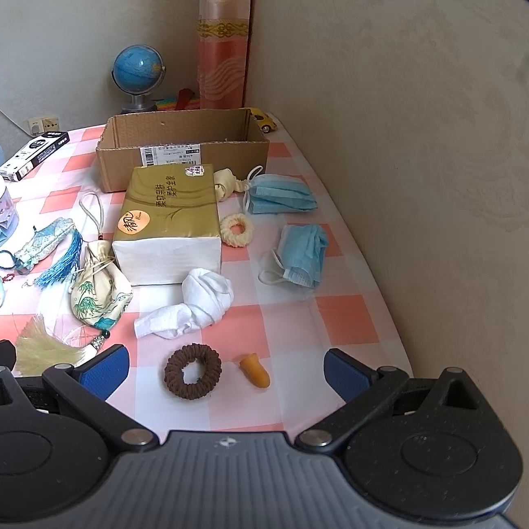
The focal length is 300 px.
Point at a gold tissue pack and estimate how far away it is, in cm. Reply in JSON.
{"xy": [168, 219], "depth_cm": 26.8}
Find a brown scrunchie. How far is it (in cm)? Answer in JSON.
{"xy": [193, 370], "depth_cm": 24.3}
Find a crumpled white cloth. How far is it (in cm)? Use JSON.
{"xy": [197, 305], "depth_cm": 24.8}
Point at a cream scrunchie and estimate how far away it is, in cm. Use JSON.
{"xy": [237, 230], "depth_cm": 35.7}
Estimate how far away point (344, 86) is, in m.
0.34
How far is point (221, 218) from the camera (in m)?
0.37
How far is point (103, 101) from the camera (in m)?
1.17
